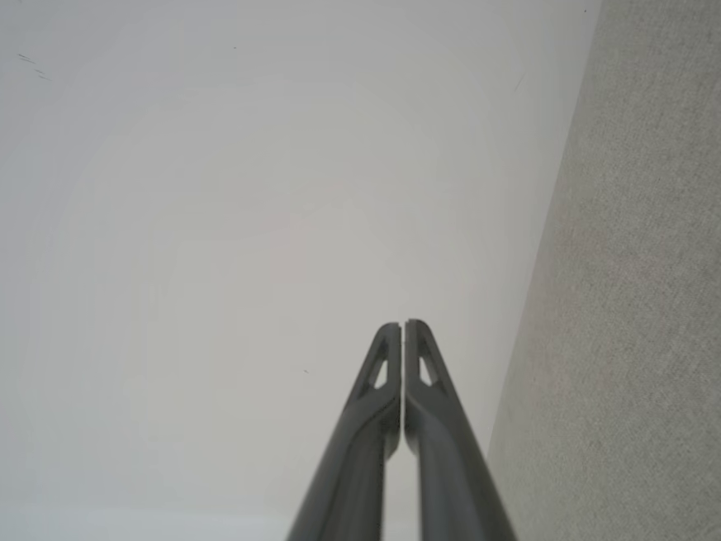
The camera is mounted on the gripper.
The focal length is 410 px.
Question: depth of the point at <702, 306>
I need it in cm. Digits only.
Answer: 16

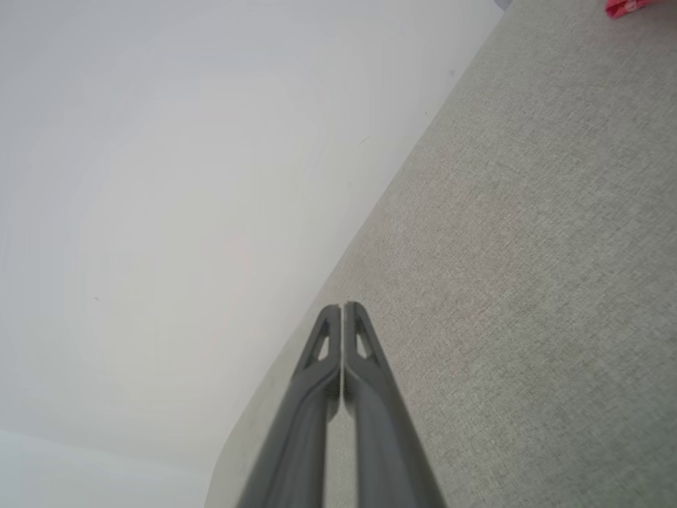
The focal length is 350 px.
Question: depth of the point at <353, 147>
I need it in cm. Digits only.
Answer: 61

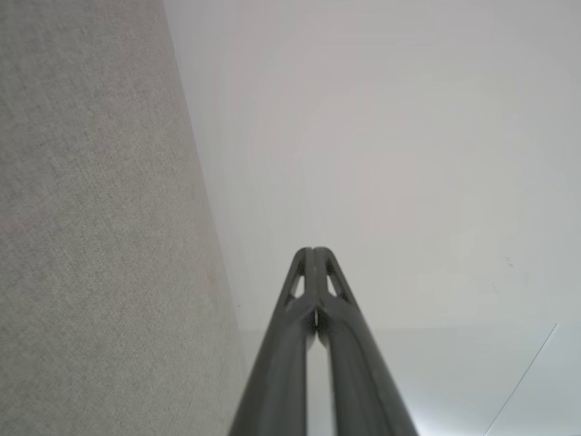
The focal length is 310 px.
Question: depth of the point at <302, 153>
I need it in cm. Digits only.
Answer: 53

